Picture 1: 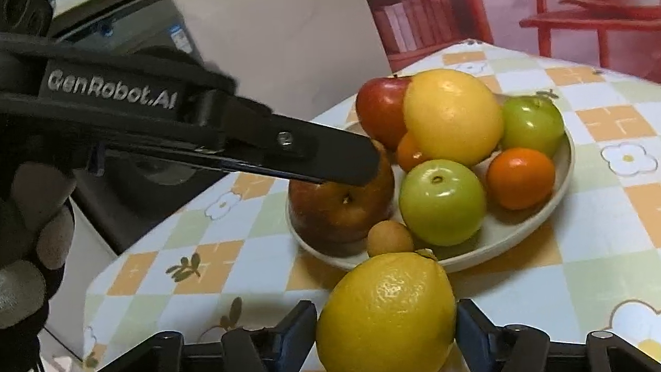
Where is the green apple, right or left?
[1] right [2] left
[1]
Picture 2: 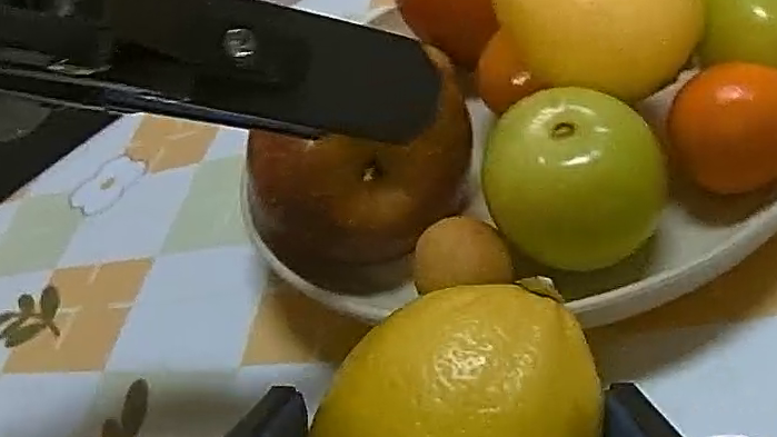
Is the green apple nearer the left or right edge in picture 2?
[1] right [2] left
[1]
